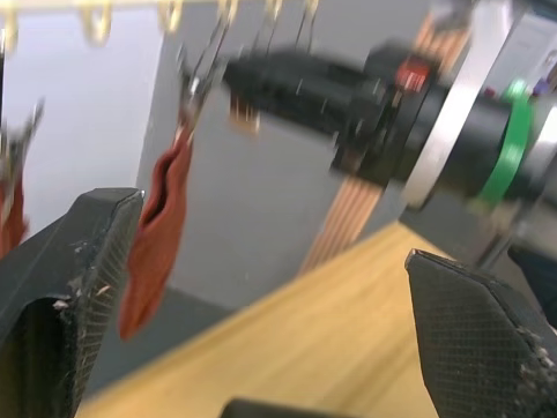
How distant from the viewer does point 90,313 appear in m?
0.067

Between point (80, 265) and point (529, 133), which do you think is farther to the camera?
point (529, 133)

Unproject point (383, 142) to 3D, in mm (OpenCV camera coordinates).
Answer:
(46, -29, 205)

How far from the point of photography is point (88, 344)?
6.9cm

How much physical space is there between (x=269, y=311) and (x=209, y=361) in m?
0.077

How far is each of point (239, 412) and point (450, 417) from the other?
0.053m

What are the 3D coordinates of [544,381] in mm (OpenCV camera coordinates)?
(39, 25, 67)

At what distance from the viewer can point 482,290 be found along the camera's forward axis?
8.3 cm

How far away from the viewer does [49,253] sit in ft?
0.223

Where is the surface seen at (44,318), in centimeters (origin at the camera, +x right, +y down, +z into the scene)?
(-3.3, 1.5, 6.2)

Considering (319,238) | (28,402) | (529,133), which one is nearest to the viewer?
(28,402)

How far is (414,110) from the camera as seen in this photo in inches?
7.89

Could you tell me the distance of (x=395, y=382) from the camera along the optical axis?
0.365 meters

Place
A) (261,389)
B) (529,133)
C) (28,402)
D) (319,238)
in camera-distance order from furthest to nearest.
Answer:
(319,238) → (261,389) → (529,133) → (28,402)

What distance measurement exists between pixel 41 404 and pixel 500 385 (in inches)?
2.88

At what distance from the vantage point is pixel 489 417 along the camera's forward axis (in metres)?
0.076

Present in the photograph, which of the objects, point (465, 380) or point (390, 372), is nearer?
point (465, 380)

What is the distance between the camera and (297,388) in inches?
13.91

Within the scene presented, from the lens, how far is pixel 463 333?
86mm

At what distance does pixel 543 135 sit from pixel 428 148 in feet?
0.156

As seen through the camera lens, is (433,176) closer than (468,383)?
No

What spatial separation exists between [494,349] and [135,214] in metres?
0.072

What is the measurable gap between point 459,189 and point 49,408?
0.193m
